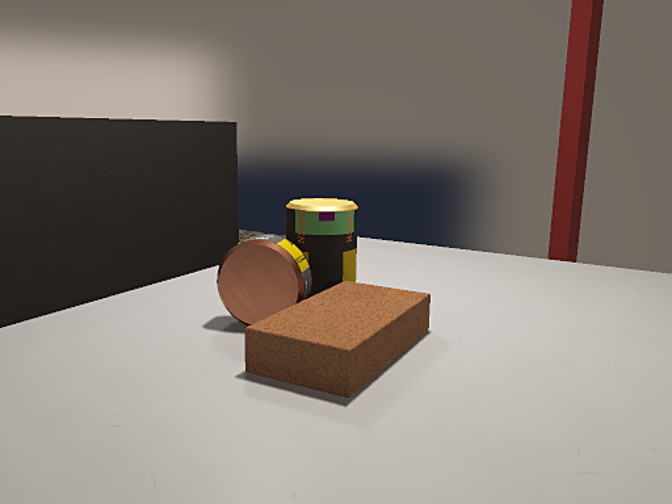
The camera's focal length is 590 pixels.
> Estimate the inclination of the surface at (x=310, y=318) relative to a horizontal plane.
Approximately 0°.
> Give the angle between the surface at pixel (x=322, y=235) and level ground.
Approximately 90°.
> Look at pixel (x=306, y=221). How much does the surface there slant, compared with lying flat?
Approximately 90°.
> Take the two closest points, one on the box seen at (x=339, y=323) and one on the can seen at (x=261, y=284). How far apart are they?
Approximately 0.008 m.
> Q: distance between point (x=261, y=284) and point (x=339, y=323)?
Approximately 0.108 m.
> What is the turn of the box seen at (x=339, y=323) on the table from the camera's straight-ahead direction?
Approximately 28°.
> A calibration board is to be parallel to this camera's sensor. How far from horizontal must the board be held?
Approximately 78°.
